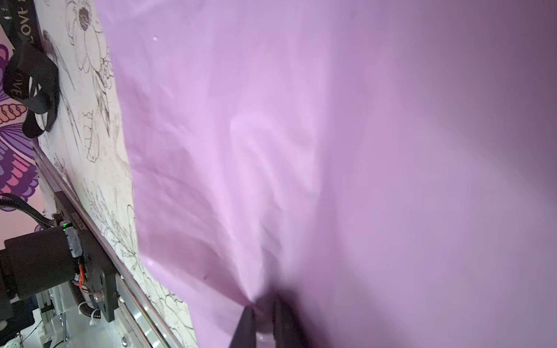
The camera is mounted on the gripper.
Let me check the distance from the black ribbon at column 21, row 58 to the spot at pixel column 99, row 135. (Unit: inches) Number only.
5.5
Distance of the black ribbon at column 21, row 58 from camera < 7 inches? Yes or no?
No.
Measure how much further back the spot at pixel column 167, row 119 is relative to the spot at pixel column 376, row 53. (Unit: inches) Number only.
1.8
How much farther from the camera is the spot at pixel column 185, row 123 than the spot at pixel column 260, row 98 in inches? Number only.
0.9
